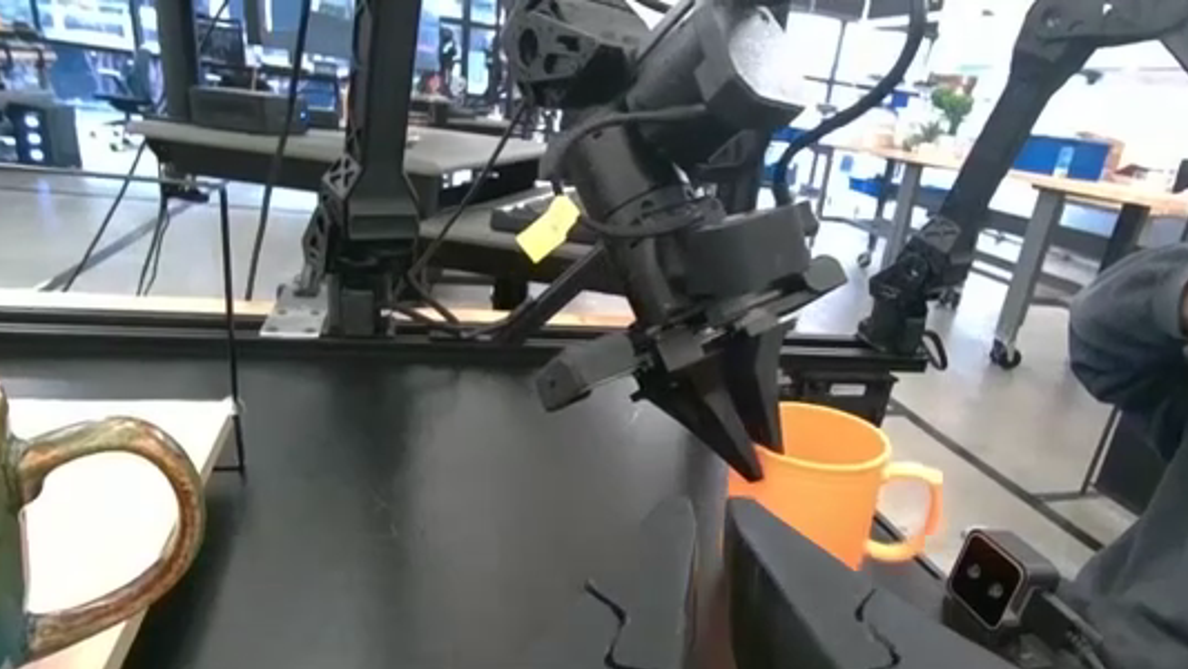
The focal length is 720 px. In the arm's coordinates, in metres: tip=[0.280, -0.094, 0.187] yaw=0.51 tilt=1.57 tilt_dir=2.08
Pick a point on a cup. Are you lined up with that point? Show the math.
Cup: pixel (836, 482)
Going straight down, the gripper lands: below the image
Offset right in the image ≈ 0.097 m
Offset up in the image ≈ 0.232 m
Image right, in the arm's axes = (cos(yaw), sin(yaw)) = (cos(0.51), sin(0.51)) = (0.873, 0.488)
Image up, in the arm's axes = (-sin(yaw), cos(yaw)) = (-0.488, 0.873)
Move = offset right × image right + offset up × image up = 0.097 × (0.873, 0.488) + 0.232 × (-0.488, 0.873) = (-0.029, 0.250) m
New position = tip + move = (0.280, -0.094) + (-0.029, 0.250) = (0.251, 0.156) m
Length of the move = √((-0.029)² + 0.250²) = 0.252 m
Lined up (within 0.02 m)? 0.252 ≥ 0.02, so no
